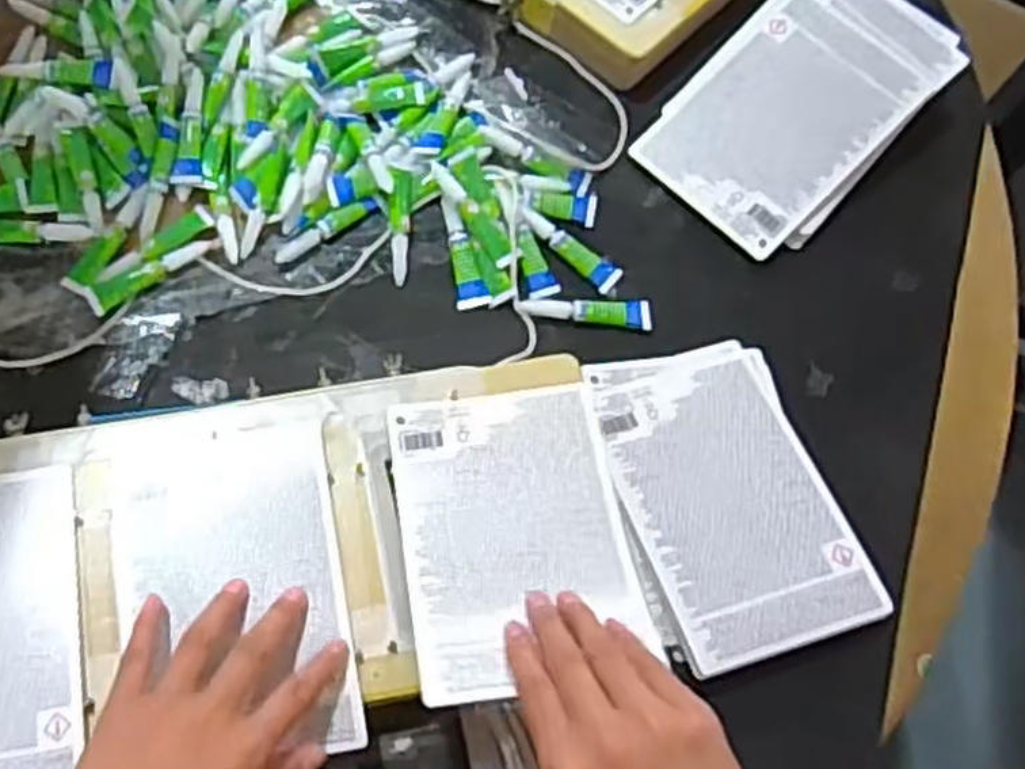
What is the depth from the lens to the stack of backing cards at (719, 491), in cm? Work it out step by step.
Opposite edges: (672, 356), (796, 649)
Real size parallel to the image plane ≈ 18.3 cm
Size in the image = sqrt((796 - 672)^2 + (649 - 356)^2) = 318 px
Focal length ≈ 990 px
Depth = focal length * real size / size in the image = 990 * 18.3 / 318 = 57.0 cm
